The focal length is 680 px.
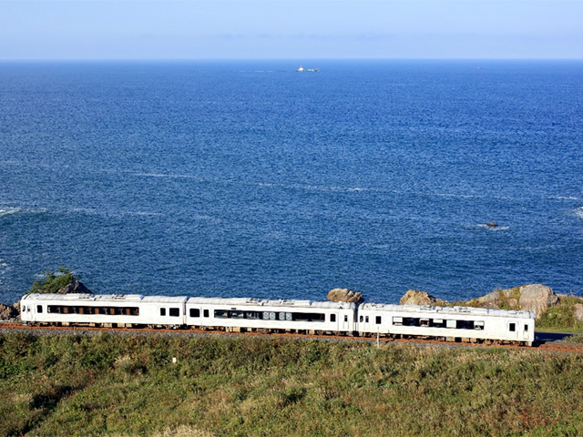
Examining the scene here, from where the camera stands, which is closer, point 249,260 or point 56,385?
point 56,385

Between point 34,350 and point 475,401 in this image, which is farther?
point 34,350

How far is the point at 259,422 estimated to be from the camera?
36.2 metres

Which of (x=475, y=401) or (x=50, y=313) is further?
(x=50, y=313)

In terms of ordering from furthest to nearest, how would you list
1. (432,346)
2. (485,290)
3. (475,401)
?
(485,290) > (432,346) > (475,401)

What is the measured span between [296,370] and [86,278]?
118 ft

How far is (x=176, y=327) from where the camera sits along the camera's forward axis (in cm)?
4978

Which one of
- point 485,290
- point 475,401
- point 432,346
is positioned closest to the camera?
point 475,401

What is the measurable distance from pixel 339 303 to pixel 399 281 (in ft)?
76.1

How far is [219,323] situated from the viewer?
161 ft

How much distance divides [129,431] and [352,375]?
45.5 feet

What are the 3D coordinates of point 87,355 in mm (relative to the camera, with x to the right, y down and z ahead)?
(-13994, 9425, 46356)

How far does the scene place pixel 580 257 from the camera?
256 feet

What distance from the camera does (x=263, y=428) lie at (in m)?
35.7

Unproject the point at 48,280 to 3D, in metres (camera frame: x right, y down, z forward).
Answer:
(-23.39, 6.01, 64.94)

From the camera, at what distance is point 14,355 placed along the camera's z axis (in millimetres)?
46596

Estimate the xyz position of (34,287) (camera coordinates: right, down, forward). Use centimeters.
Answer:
(-2486, 665, 6511)

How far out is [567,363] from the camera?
140ft

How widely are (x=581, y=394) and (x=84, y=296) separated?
34.5 m

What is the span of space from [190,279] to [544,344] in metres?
37.6

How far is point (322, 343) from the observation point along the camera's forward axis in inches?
1833

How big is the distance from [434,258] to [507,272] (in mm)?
8232

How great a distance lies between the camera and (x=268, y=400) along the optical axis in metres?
38.3
